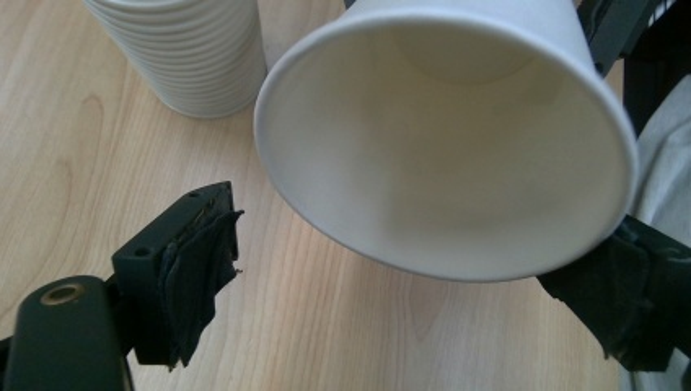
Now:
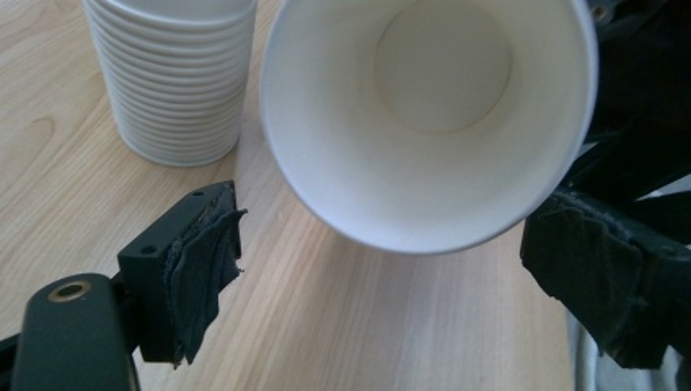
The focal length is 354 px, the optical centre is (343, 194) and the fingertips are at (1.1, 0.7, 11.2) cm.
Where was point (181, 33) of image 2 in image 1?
[180, 10]
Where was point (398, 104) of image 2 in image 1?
[421, 58]
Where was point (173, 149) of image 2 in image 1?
[209, 105]
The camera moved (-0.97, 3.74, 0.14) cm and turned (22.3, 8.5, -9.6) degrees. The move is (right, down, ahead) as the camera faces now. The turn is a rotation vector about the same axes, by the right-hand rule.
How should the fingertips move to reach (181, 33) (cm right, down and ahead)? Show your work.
Same point in image 1: (180, 10)
Lens distortion: small
With the camera's turn undone = (180, 10) rotated by (-22.3, -8.5, 9.6) degrees = (159, 128)
Shift in y = 128 - 33 = 95 px
Pixels from centre = 128 - 194 = -66 px
Depth = (focal length · move down - pixels from centre · move ahead) / shift = (354 · 3.74 - (-66) · 0.14) / 95 = (1323.96 - (-9.24)) / 95 = 1333.2 / 95 = 14.0 cm
Right of the camera = (x - centre x) · depth / focal length = (181 - 343) · 14.0 / 354 = -6.4 cm
Down from the camera = (y - centre y) · depth / focal length = (33 - 194) · 14.0 / 354 = -6.4 cm
From the fingertips = (right, down, depth) - fingertips = (-6.4, -6.4, 14.0) - (1.1, 0.7, 11.2) = (-7.5, -7.1, 2.8) cm
Between the fingers? no
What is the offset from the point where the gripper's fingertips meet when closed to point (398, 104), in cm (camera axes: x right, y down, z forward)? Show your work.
Same point in image 1: (421, 58)
Lens distortion: small
With the camera's turn undone = (421, 58) rotated by (-22.3, -8.5, 9.6) degrees = (373, 212)
Shift in y = 212 - 104 = 108 px
Pixels from centre = 212 - 194 = 18 px
Depth = (focal length · move down - pixels from centre · move ahead) / shift = (354 · 3.74 - 18 · 0.14) / 108 = (1323.96 - 2.52) / 108 = 1321.44 / 108 = 12.2 cm
Right of the camera = (x - centre x) · depth / focal length = (398 - 343) · 12.2 / 354 = 1.9 cm
Down from the camera = (y - centre y) · depth / focal length = (104 - 194) · 12.2 / 354 = -3.1 cm
From the fingertips = (right, down, depth) - fingertips = (1.9, -3.1, 12.2) - (1.1, 0.7, 11.2) = (0.8, -3.8, 1.0) cm
Between the fingers? no
